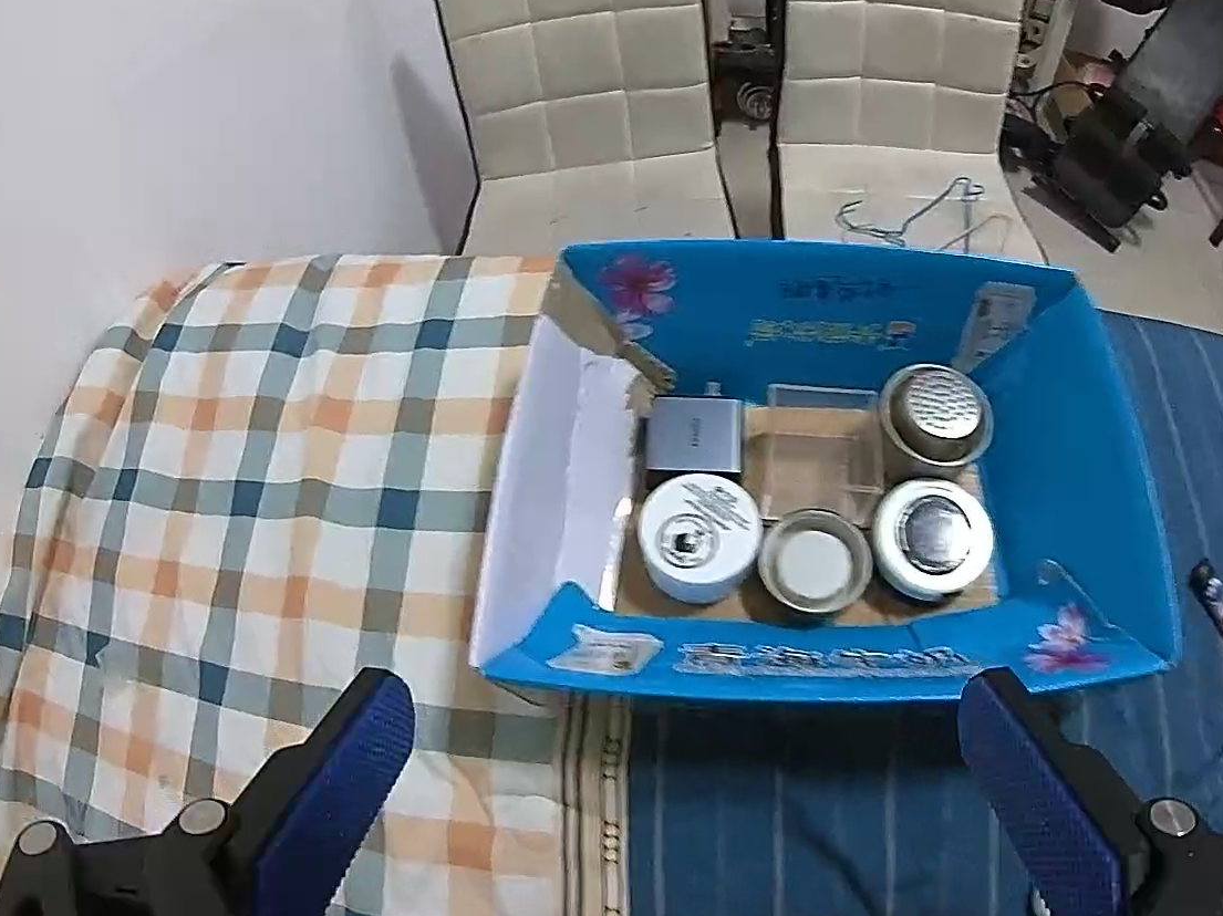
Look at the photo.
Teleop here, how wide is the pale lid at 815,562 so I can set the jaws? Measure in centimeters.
6.4 centimeters
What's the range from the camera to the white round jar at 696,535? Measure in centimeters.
37.0 centimeters
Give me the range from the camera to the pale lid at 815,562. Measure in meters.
0.379 meters
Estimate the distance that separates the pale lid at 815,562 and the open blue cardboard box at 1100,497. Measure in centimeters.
16.9 centimeters
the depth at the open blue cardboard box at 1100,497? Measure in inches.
12.7 inches
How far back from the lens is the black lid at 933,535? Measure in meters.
0.372 meters
